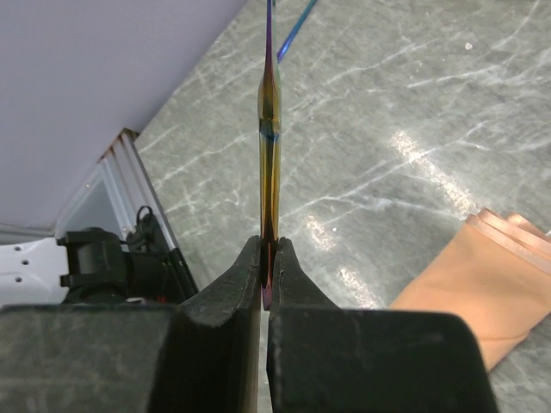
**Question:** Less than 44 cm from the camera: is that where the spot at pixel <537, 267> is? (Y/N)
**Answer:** Y

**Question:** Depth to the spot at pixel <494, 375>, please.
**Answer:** 27.7 cm

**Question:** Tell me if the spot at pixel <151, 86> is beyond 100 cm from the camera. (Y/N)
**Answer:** N

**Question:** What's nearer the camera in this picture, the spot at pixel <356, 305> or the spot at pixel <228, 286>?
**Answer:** the spot at pixel <228, 286>

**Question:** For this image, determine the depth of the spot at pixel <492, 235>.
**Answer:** 26.5 cm

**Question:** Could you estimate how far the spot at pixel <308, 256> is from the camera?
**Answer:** 38.7 cm

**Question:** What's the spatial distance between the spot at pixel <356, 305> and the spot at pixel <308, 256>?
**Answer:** 7.6 cm

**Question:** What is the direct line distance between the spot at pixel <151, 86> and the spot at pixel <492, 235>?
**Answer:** 56.4 cm

